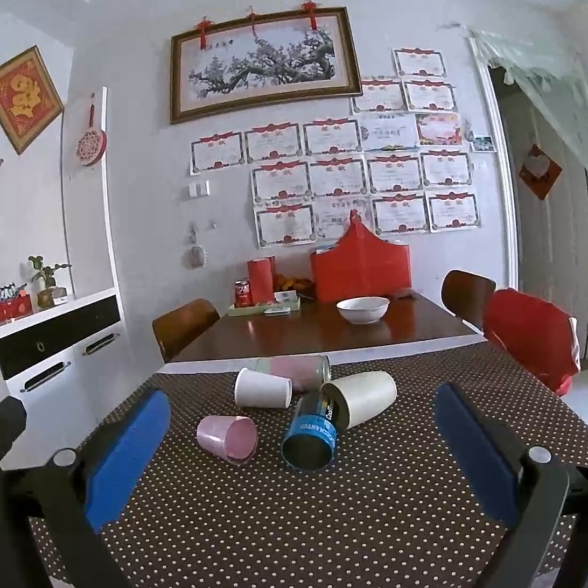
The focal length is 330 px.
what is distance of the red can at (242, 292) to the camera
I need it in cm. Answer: 144.1 cm.
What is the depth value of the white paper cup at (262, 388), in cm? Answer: 56.0 cm.
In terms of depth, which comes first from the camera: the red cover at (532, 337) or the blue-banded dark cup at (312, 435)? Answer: The blue-banded dark cup.
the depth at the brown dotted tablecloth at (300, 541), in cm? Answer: 27.5 cm.
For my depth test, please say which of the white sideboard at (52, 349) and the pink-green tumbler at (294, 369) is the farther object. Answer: The white sideboard.
